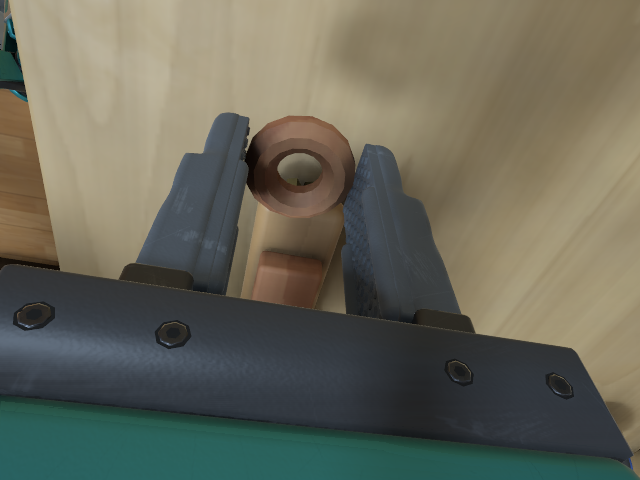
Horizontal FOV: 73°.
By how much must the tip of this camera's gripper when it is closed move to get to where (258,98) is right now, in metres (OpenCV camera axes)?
(-0.025, -0.047, 0.074)

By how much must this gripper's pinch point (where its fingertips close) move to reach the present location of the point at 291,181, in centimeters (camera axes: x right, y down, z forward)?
(-1.0, -0.8, 10.3)

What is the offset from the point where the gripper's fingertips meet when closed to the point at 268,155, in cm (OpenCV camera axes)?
(-1.0, -0.1, -1.3)

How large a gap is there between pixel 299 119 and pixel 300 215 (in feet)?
0.11

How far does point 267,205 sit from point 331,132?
35mm

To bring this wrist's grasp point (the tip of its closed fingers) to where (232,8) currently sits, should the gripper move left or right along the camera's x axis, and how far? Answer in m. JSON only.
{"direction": "left", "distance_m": 0.033}

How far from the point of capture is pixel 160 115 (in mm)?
230

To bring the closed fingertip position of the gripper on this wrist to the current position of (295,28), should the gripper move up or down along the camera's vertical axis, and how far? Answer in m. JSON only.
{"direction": "up", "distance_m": 0.073}

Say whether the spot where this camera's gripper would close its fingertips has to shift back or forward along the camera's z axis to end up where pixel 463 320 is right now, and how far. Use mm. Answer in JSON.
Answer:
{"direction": "back", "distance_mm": 63}

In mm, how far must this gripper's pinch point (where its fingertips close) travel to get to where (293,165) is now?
101

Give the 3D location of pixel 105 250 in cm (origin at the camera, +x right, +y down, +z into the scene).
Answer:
(-14.3, 0.7, 29.0)

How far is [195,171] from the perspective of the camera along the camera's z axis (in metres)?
0.11

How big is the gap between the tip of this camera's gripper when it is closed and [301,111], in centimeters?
8.9

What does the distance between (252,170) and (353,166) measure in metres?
0.03

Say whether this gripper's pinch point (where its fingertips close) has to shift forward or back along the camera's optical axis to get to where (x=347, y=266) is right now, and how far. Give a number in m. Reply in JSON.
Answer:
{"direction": "back", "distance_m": 0.020}

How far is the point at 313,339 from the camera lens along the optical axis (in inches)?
2.57

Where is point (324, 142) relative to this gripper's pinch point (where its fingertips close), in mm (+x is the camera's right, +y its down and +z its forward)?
(8, -5, -15)

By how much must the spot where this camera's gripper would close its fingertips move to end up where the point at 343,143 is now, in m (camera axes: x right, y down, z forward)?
(0.015, -0.005, -0.011)

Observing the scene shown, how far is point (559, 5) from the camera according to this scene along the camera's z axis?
0.654ft

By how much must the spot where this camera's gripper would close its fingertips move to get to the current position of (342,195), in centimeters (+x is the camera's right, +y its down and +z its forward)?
(1.5, 1.0, -0.1)
